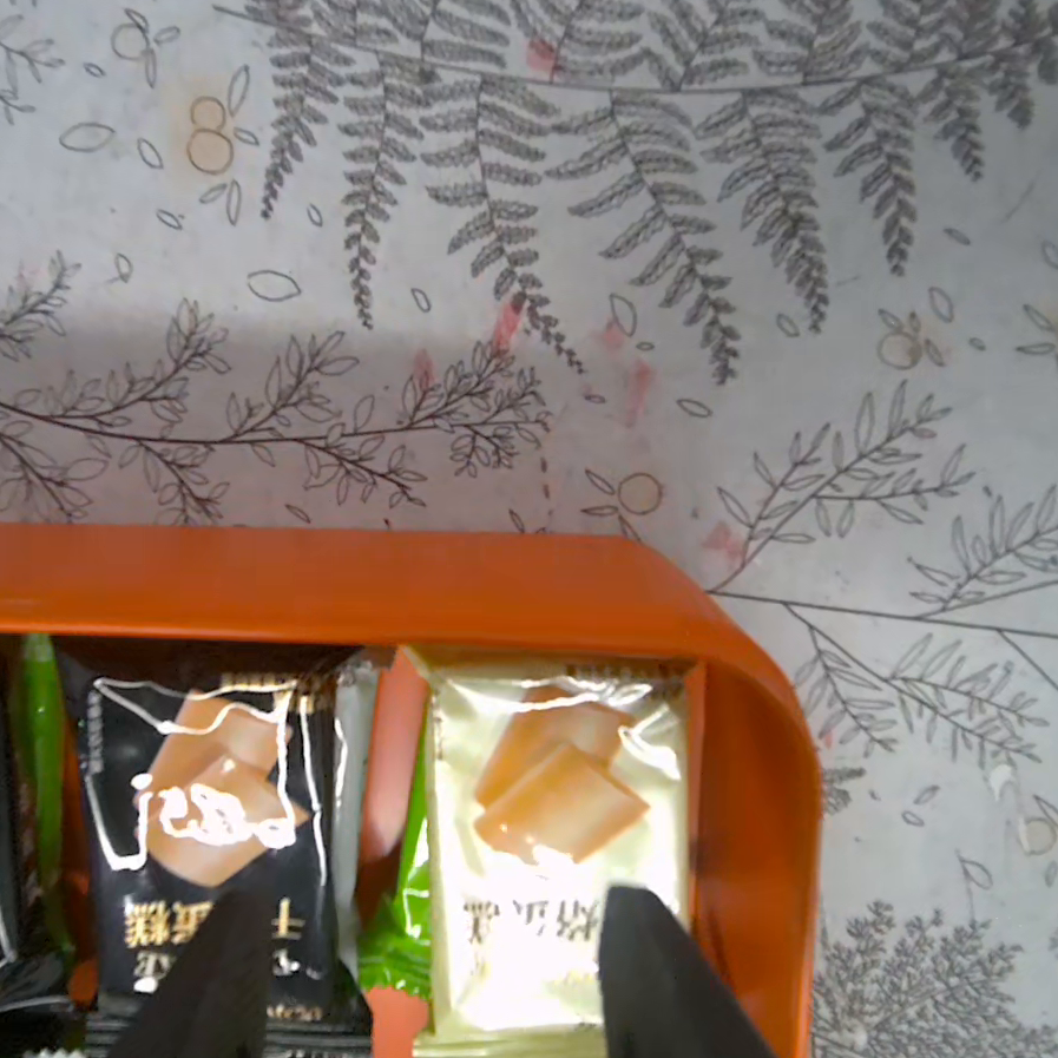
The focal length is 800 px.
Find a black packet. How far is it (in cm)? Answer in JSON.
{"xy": [205, 723], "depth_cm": 13.4}
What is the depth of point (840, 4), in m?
0.148
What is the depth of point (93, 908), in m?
0.140
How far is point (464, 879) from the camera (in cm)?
13.3
